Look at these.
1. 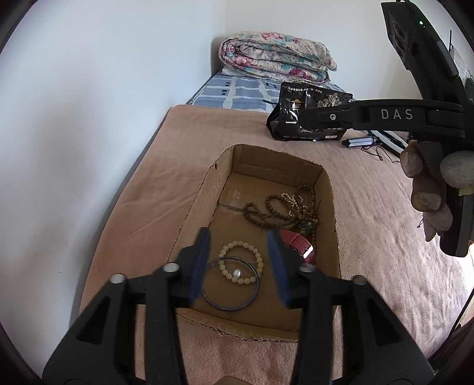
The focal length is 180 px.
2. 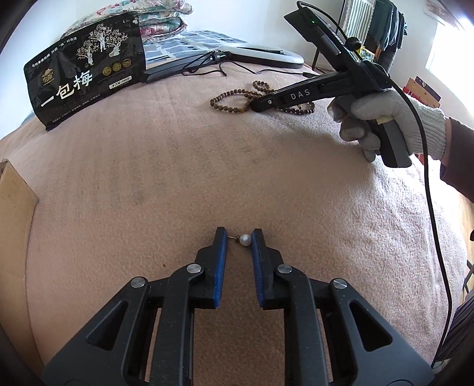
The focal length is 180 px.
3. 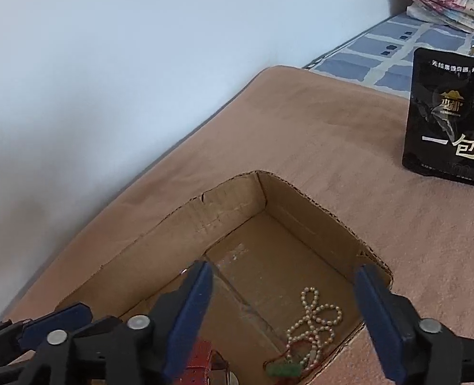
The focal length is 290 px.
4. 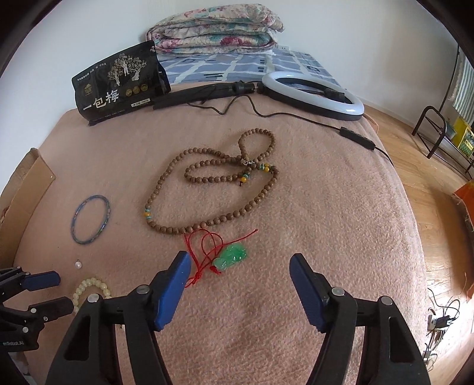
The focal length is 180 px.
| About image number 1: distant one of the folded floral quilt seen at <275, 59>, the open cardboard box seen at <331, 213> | The folded floral quilt |
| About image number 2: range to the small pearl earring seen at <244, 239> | 0.117 meters |
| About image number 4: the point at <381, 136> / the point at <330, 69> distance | 0.677 meters |
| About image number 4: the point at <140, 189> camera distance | 0.193 meters |
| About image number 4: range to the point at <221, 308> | 0.127 meters |
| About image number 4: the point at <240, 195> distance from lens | 0.185 meters |
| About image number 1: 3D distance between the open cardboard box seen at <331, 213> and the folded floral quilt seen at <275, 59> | 1.045 meters |
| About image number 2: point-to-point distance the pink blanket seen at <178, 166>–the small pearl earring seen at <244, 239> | 0.085 meters |
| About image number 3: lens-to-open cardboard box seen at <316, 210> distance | 0.229 meters |
